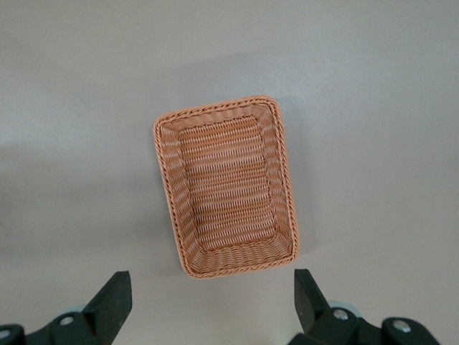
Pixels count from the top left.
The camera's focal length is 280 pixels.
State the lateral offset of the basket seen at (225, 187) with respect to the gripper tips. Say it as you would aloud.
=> three millimetres to the right
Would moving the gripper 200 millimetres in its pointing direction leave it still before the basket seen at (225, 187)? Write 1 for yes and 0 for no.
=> 1
